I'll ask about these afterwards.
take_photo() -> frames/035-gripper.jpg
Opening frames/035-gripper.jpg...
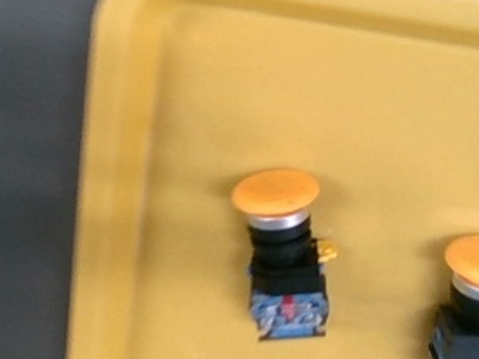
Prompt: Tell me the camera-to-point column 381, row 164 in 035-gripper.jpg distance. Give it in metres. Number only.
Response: 0.320

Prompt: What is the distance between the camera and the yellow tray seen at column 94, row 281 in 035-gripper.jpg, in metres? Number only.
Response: 0.324

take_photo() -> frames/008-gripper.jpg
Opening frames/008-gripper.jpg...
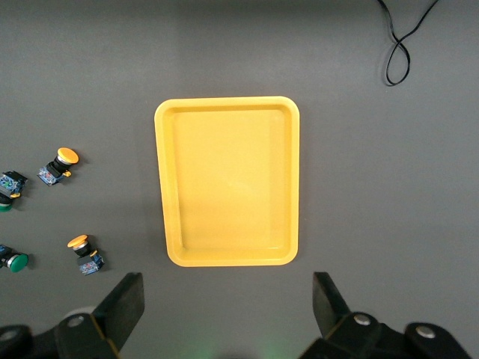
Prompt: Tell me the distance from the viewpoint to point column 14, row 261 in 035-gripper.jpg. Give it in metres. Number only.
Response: 0.348

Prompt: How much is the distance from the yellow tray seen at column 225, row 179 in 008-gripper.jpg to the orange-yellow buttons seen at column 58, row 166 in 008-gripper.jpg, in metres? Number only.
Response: 0.327

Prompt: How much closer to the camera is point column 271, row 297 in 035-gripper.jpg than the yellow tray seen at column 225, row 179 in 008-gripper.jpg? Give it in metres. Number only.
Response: 0.268

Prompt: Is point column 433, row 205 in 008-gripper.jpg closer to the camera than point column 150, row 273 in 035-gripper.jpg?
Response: No

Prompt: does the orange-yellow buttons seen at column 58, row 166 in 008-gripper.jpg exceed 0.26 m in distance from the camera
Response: Yes

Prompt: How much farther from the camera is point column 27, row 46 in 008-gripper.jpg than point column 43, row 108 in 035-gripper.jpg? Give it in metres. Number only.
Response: 0.216

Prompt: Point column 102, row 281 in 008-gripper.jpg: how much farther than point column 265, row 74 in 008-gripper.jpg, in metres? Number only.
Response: 0.106

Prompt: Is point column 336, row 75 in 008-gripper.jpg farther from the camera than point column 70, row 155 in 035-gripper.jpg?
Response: Yes

